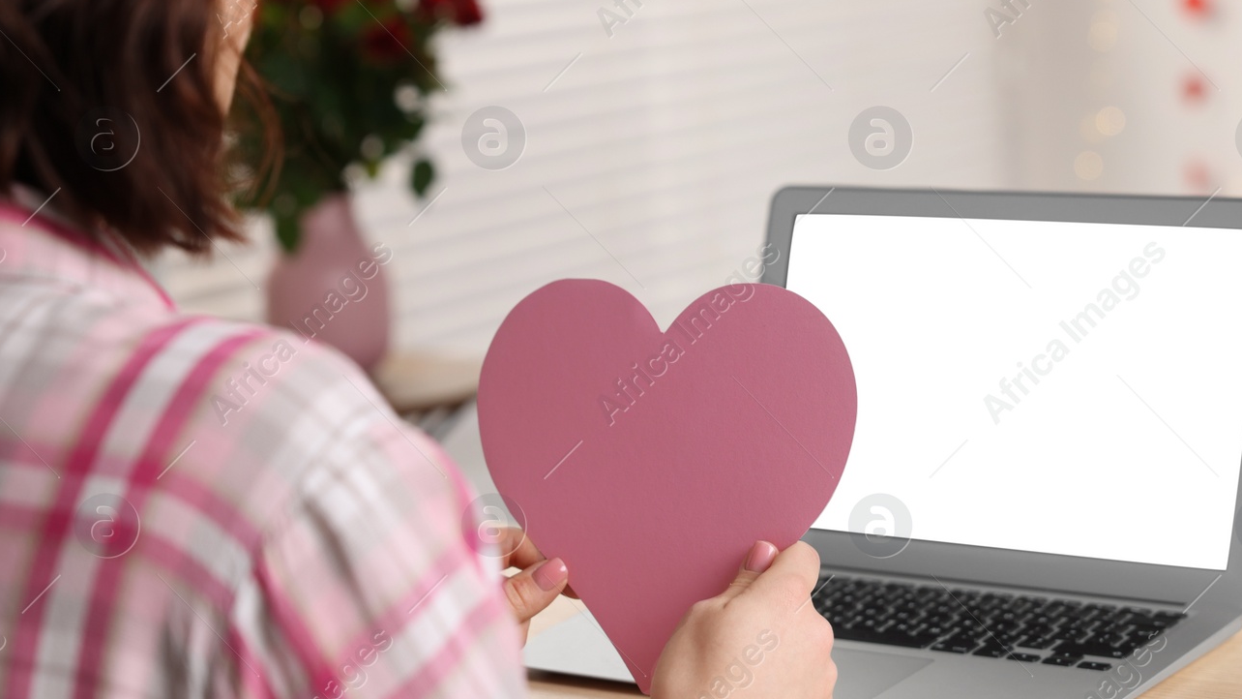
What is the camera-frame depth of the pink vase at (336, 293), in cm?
250.9
